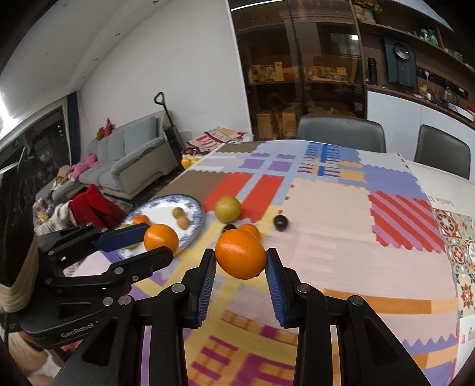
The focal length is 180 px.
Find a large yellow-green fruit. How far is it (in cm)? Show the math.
Location: (226, 208)
Endpoints: (214, 209), (240, 209)
Size in pixels = 240 − 214 = 26 px
Actual size ≈ 4.8 cm
Depth = focal length × actual size ÷ size in pixels = 180 × 4.8 ÷ 26 = 33.2 cm
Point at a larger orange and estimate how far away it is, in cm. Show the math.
Location: (240, 254)
Endpoints: (219, 237), (261, 271)
Size in pixels = √((261 − 219)² + (271 − 237)²) = 54 px
Actual size ≈ 3.4 cm
Depth = focal length × actual size ÷ size in pixels = 180 × 3.4 ÷ 54 = 11.3 cm
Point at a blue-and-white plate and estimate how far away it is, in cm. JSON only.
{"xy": [159, 209], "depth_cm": 41.5}
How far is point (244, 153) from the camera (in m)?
0.63
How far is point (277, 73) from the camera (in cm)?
102.9
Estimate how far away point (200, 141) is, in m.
1.53
